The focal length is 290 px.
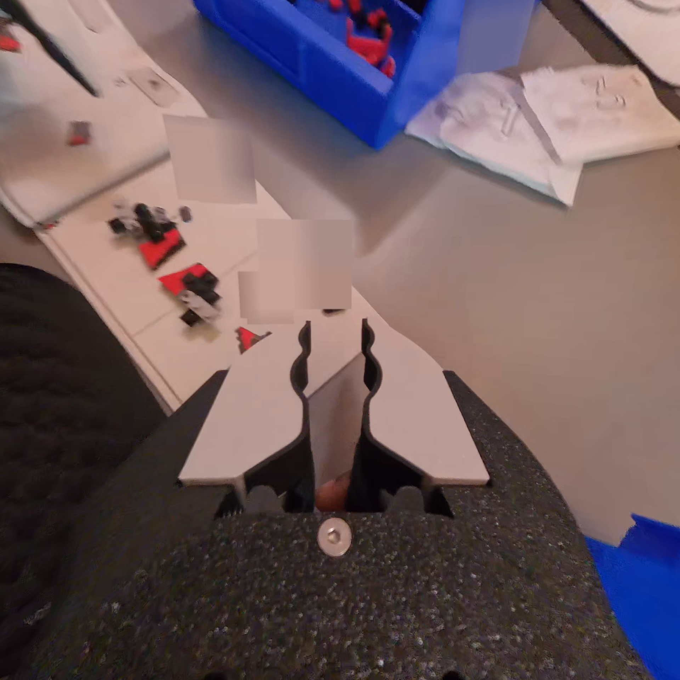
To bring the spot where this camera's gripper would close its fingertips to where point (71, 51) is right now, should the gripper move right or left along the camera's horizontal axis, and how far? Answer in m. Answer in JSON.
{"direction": "left", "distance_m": 0.120}

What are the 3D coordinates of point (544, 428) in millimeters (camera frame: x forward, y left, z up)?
(176, -126, -55)

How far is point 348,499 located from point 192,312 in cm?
13.5

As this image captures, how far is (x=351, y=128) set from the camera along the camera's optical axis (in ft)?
0.656

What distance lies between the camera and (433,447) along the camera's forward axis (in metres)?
0.069

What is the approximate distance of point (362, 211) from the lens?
0.198m

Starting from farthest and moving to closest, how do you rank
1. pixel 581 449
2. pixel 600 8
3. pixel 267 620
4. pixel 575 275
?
1. pixel 600 8
2. pixel 575 275
3. pixel 581 449
4. pixel 267 620

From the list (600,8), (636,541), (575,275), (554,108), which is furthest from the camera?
(600,8)

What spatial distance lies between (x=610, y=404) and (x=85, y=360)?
0.307 metres

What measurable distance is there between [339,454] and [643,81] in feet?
1.334

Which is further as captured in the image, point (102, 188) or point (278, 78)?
point (278, 78)

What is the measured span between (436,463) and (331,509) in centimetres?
11.3

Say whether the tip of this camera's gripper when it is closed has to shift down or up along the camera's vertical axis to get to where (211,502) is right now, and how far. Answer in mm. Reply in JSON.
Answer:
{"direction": "down", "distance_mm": 43}

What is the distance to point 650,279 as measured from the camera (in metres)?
0.208

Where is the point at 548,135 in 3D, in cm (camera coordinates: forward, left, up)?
(21.6, -15.8, 15.5)

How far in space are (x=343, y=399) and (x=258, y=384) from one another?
8.8cm

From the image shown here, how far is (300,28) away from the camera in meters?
0.159

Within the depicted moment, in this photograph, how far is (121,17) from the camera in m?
0.213

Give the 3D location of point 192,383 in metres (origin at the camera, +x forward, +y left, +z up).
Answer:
(0.161, 0.083, -0.025)

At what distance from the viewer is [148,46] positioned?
8.28 inches

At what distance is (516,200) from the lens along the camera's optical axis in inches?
8.36

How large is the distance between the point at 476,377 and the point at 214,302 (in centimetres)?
16.5

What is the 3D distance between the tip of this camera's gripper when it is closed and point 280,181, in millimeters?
119

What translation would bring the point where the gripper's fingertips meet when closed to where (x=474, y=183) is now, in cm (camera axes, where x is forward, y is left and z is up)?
(6.8, -10.2, 10.7)

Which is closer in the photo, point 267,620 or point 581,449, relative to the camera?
point 267,620

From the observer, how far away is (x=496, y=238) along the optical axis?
204 millimetres
